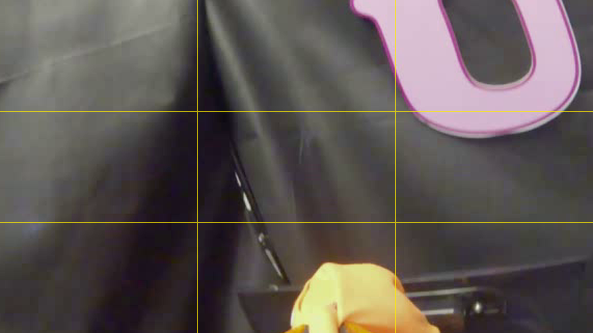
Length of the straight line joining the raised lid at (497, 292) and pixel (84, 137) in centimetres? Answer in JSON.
{"result_cm": 48.8}
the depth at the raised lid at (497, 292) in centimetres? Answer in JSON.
{"result_cm": 24.0}
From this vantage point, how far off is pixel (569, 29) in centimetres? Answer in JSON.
{"result_cm": 31.2}
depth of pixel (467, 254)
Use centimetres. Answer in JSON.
{"result_cm": 49.2}
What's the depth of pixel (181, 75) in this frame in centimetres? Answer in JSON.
{"result_cm": 47.1}
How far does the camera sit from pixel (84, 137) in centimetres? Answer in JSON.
{"result_cm": 36.6}
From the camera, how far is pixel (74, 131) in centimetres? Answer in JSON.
{"result_cm": 35.8}
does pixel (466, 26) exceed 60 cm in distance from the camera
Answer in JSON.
{"result": false}
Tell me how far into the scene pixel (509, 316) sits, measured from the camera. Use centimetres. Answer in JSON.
{"result_cm": 23.8}
